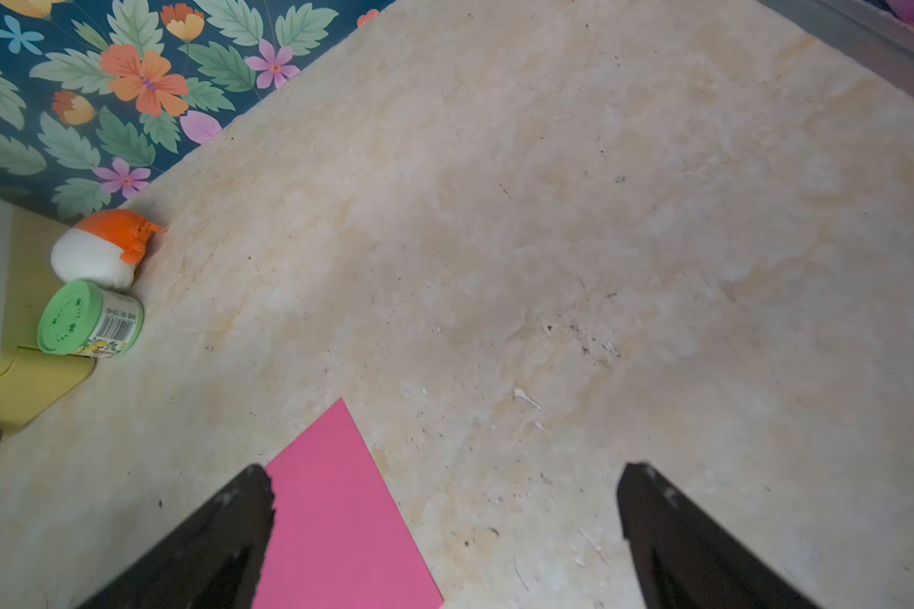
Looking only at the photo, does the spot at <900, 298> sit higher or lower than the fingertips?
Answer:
Higher
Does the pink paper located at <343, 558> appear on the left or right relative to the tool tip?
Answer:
Left
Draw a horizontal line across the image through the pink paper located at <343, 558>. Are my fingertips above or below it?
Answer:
Above
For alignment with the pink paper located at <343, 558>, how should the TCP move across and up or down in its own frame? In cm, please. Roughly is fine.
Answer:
7 centimeters left, then 19 centimeters down
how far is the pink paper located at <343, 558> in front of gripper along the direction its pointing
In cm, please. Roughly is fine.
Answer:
8 centimeters
